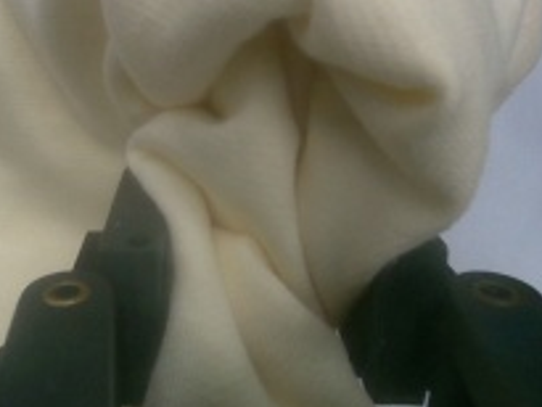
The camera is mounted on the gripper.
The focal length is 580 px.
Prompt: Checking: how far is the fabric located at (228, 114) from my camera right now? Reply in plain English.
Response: That's 8.1 centimetres.

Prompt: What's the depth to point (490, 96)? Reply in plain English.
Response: 7.6 centimetres.

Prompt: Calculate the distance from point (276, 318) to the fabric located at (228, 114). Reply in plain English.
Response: Best guess: 3.0 centimetres.

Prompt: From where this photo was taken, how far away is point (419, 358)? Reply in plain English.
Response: The depth is 8.2 centimetres.

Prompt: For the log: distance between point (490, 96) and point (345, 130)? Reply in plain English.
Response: ~1.8 centimetres

